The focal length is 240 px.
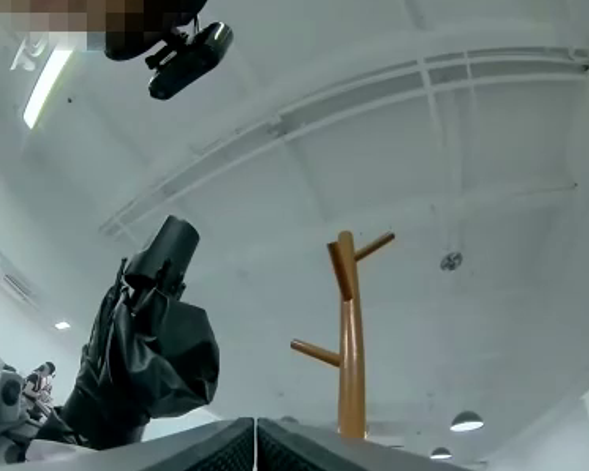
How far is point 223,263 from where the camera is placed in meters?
3.22

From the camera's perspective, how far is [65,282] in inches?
118.74

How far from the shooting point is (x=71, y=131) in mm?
2142

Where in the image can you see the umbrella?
(142,345)

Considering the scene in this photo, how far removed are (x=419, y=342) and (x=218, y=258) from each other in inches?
132.18

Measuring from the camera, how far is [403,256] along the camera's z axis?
9.086ft

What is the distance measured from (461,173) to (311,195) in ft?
4.83

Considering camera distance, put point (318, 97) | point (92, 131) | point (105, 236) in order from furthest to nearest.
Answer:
point (105, 236)
point (92, 131)
point (318, 97)

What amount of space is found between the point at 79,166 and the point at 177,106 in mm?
1696

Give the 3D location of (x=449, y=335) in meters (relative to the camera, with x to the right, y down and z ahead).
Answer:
(2.457, 1.404, 3.237)

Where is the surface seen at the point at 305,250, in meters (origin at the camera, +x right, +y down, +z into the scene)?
(0.137, 0.178, 2.937)

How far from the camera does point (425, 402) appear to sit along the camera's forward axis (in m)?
4.08

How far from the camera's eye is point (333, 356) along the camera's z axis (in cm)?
29.5

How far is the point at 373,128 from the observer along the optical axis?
2.08m

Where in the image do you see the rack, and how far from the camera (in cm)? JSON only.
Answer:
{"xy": [348, 339], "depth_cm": 30.5}

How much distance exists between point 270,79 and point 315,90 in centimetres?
37.0

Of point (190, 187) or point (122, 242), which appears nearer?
point (190, 187)

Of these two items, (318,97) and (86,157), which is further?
(86,157)

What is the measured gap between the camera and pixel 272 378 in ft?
14.59
